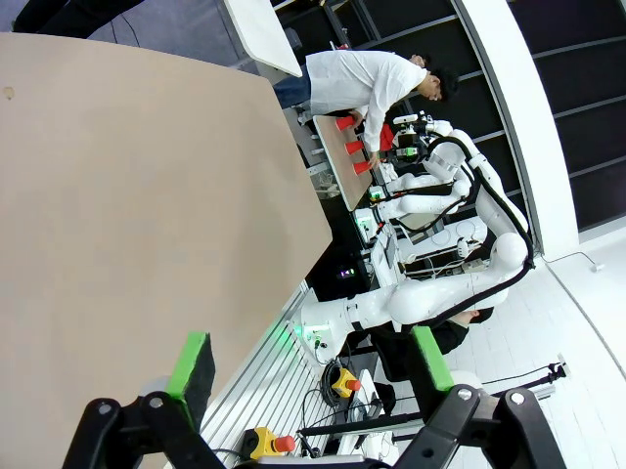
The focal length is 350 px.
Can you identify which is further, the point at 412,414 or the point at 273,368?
the point at 273,368

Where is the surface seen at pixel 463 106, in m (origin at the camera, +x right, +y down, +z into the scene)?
(1.859, -1.655, 3.866)

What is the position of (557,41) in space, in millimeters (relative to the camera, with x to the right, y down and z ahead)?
(3009, -2445, 3087)

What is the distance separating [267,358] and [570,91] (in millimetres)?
4560

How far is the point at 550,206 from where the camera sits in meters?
3.64

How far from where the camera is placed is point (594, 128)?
3243mm

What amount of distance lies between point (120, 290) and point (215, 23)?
9.930ft

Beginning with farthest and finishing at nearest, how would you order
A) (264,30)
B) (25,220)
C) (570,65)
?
(570,65) → (264,30) → (25,220)

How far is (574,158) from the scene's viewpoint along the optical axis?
3.44 metres

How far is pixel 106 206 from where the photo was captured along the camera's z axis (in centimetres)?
40.4

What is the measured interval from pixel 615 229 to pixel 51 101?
5.17 m

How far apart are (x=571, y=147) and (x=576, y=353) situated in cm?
260.4

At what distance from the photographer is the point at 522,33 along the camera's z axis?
321.3 cm

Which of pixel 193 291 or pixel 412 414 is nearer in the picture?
pixel 193 291

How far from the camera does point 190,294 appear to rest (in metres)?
0.51

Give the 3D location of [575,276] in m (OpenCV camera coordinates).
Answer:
(2.880, 0.388, 3.098)

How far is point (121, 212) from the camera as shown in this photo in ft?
1.40

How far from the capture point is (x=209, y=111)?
2.312ft

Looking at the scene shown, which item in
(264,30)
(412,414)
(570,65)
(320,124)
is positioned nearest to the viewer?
(412,414)

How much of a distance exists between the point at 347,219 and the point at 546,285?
264.4 cm

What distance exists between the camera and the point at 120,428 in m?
0.09

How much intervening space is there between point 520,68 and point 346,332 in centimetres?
401.9
